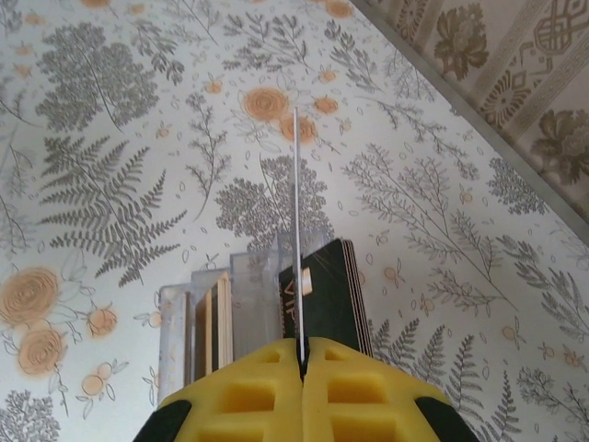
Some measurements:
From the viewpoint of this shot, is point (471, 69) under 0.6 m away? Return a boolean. True
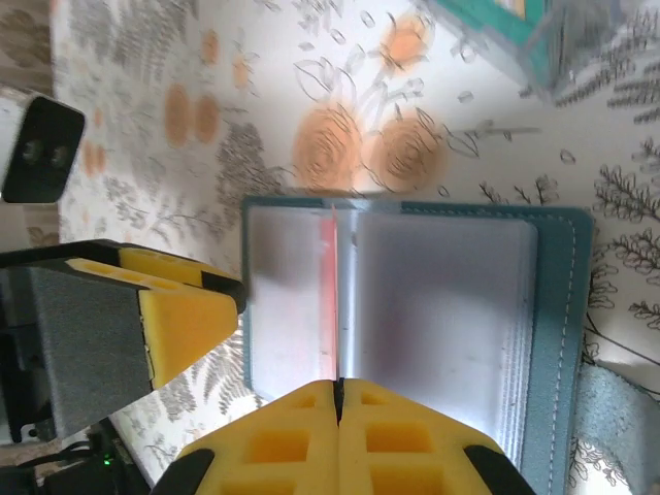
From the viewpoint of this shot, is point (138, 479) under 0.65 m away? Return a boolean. True
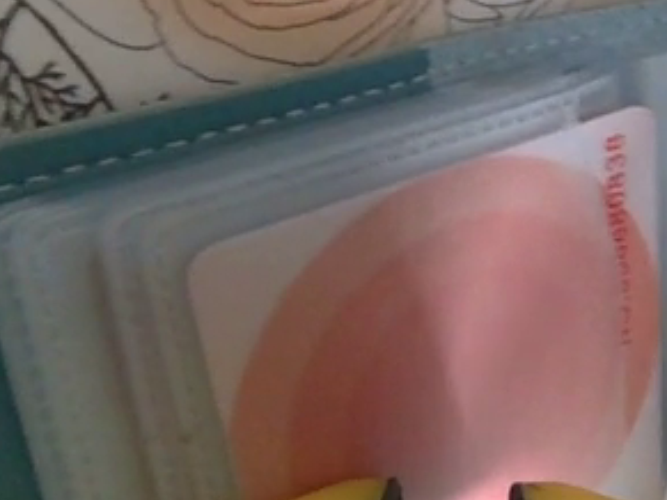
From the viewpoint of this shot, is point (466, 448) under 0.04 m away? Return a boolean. False
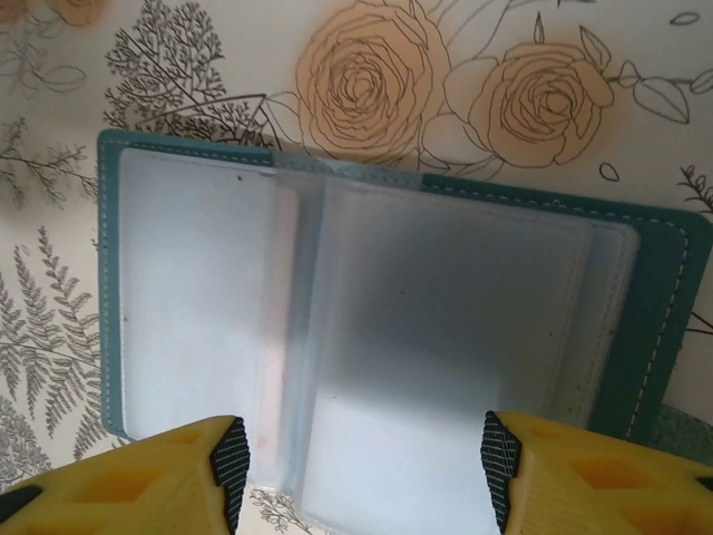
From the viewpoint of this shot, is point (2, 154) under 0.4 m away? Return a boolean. True
